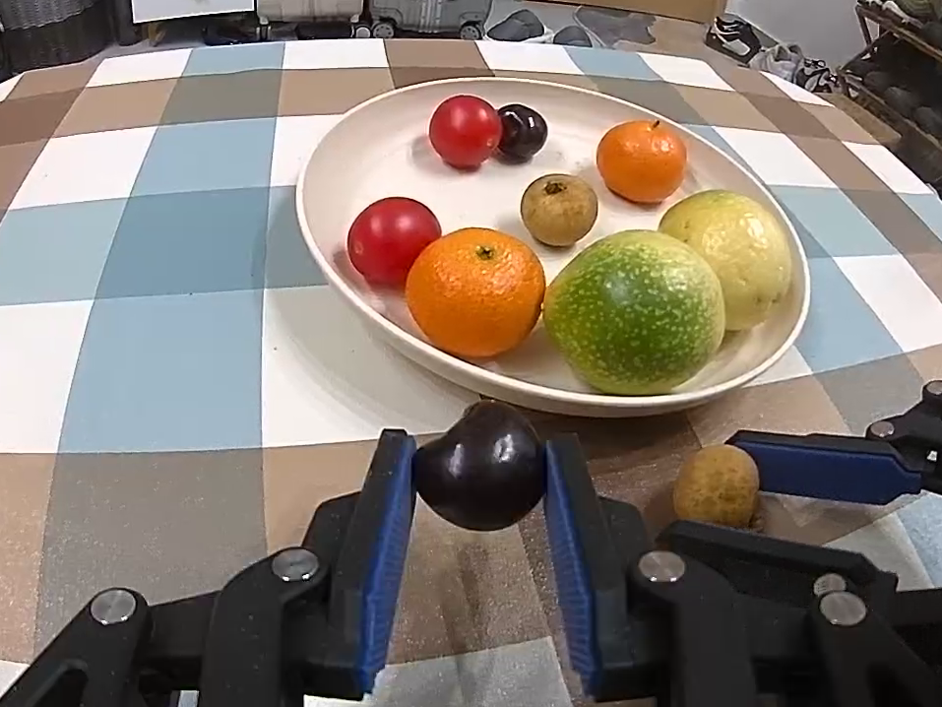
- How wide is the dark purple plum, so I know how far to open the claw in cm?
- The breadth of the dark purple plum is about 2.6 centimeters.
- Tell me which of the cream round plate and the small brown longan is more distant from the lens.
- When the cream round plate and the small brown longan are compared by camera distance, the farther is the cream round plate.
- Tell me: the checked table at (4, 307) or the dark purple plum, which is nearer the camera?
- Weighing the checked table against the dark purple plum for camera distance, the nearer is the dark purple plum.
